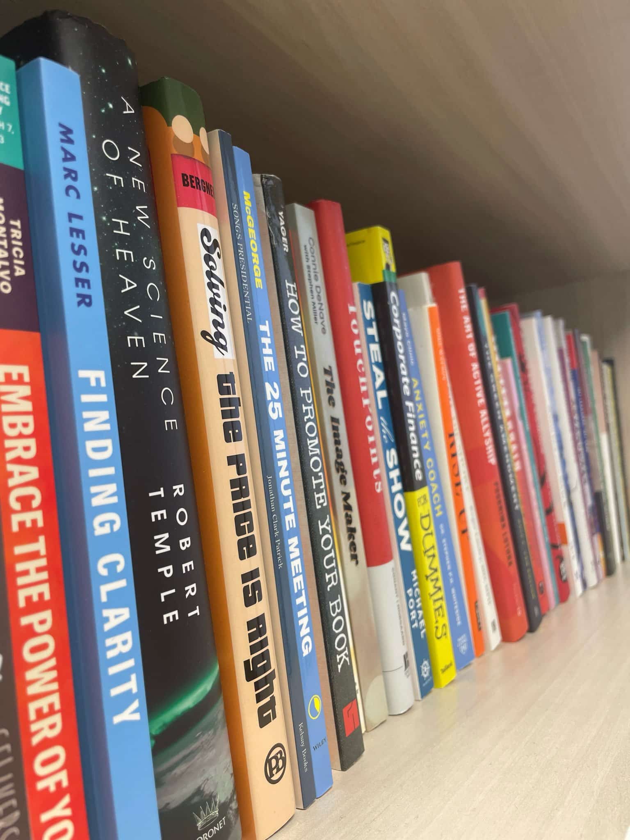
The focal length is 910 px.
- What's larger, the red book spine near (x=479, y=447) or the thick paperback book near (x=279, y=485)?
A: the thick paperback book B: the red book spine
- A
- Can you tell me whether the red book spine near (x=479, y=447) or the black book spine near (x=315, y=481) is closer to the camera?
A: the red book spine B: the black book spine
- B
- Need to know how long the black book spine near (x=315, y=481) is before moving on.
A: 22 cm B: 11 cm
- A
